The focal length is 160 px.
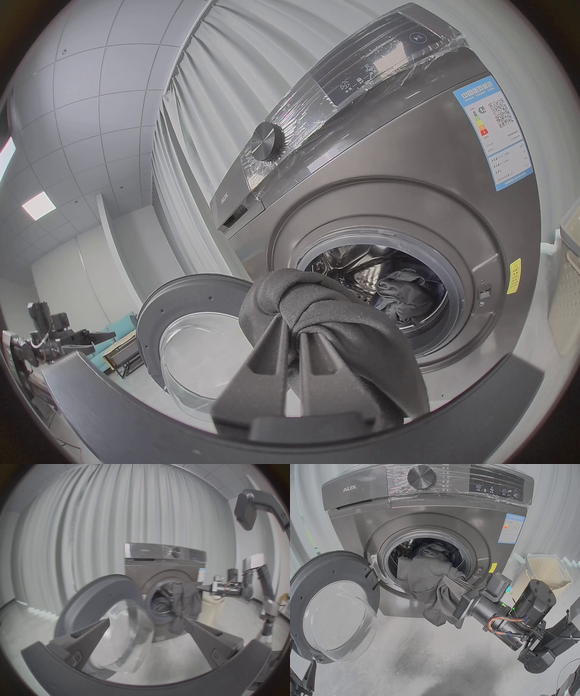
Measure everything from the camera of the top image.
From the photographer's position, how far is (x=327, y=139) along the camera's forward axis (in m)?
0.172

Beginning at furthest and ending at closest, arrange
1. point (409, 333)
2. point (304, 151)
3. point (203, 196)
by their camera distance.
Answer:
point (203, 196)
point (409, 333)
point (304, 151)

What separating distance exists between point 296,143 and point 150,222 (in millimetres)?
5226

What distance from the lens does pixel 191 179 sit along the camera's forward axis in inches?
52.19

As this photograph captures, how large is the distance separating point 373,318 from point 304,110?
0.228m

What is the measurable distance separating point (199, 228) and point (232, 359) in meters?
1.352

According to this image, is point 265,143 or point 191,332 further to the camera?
point 191,332

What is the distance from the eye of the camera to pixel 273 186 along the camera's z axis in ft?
0.827

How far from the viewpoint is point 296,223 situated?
27.0 cm

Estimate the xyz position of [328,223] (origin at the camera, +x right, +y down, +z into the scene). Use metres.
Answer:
(0.059, -0.011, 0.235)

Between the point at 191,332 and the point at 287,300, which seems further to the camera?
the point at 191,332

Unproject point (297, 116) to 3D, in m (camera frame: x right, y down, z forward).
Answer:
(0.011, -0.154, 0.180)

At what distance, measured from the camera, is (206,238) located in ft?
4.412

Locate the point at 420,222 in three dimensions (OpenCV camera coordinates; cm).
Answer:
(15.8, -1.0, 15.4)

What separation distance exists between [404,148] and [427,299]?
1.129 feet

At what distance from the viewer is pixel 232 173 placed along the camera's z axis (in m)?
0.308

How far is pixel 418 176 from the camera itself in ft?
0.438

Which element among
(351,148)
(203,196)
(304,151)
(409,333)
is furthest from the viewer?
(203,196)

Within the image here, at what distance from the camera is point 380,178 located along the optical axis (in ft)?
0.526

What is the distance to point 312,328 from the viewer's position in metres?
0.069

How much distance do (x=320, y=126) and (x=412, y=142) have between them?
0.342 feet

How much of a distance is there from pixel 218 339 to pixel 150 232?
487.6cm

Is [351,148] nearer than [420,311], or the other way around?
[351,148]
